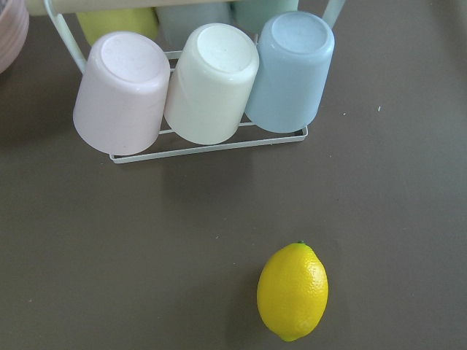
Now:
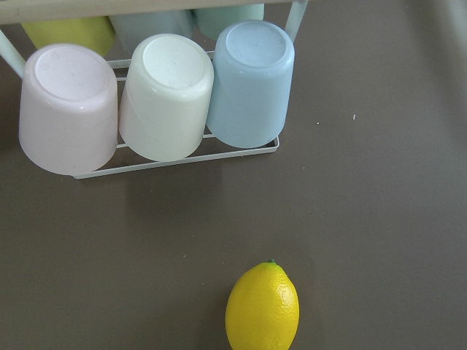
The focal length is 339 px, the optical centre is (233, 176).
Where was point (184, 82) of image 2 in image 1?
[233, 67]
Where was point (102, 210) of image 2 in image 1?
[140, 192]
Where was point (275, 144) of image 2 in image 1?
[303, 133]
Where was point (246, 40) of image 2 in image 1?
[289, 30]
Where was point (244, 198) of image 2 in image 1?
[273, 184]
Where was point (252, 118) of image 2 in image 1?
[290, 103]
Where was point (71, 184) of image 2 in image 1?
[111, 167]
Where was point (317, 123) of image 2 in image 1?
[344, 114]
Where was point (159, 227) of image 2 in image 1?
[193, 209]
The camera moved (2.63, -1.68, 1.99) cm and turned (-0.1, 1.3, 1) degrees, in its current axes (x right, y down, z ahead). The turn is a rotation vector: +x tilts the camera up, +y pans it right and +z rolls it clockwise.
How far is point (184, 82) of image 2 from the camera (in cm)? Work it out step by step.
In image 1: (233, 67)
Lens distortion: small
With the camera's turn undone = (233, 67) rotated by (0.1, -1.3, -1) degrees = (223, 66)
Parallax in x = 223 - 184 = 39 px
Pixels from centre = 223 - 233 = -10 px
Depth = (focal length * move right - pixels from centre * move ahead) / parallax = (339 * 2.63 - (-10) * 1.99) / 39 = (891.57 - (-19.9)) / 39 = 911.47 / 39 = 23.4 cm
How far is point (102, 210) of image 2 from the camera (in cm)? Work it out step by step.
In image 1: (140, 192)
Lens distortion: small
With the camera's turn undone = (140, 192) rotated by (0.1, -1.3, -1) degrees = (132, 193)
Parallax in x = 132 - 102 = 30 px
Pixels from centre = 132 - 233 = -101 px
Depth = (focal length * move right - pixels from centre * move ahead) / parallax = (339 * 2.63 - (-101) * 1.99) / 30 = (891.57 - (-200.99)) / 30 = 1092.56 / 30 = 36.4 cm
